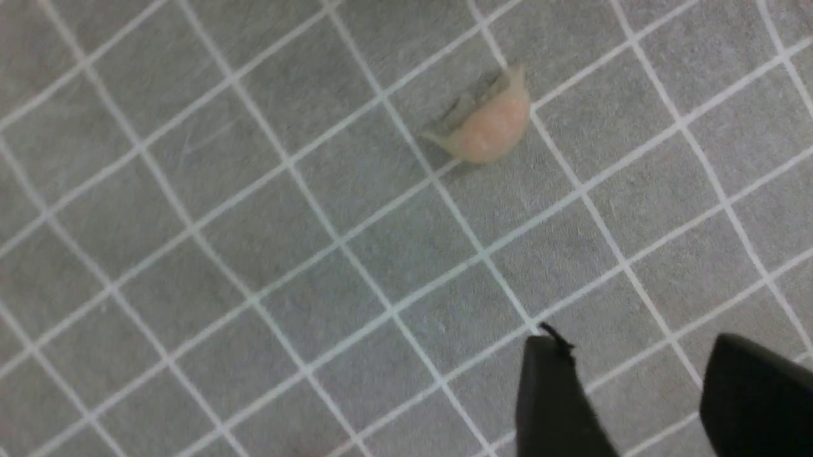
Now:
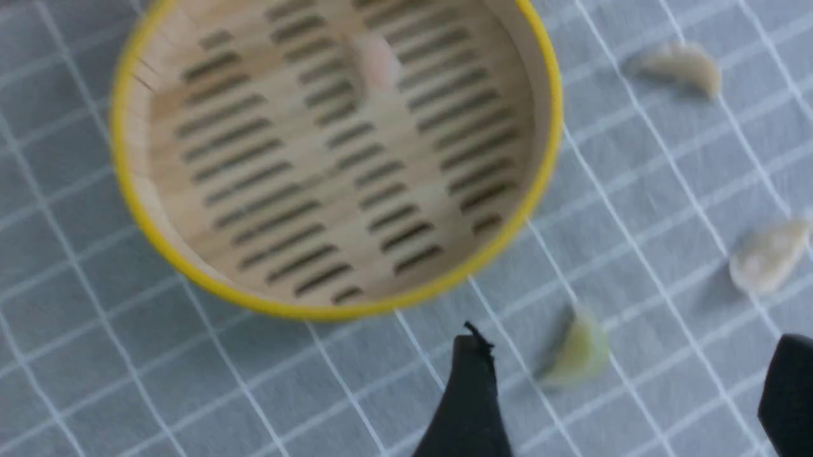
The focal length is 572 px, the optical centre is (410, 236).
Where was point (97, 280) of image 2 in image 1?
out of view
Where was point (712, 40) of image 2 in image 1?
out of view
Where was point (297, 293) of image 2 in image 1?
out of view
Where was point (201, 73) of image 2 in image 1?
out of view
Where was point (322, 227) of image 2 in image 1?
out of view
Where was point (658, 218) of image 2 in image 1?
out of view
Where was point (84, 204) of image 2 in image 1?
out of view
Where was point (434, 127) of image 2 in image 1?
out of view
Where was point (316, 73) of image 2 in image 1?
out of view
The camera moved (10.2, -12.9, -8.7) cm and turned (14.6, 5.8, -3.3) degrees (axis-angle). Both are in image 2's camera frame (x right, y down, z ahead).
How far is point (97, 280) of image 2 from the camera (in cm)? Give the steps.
In image 1: out of view, so can't triangulate
Depth by eye ~ 33.7 cm
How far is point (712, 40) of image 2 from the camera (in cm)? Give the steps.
In image 1: out of view, so can't triangulate
Depth by eye ~ 39.6 cm
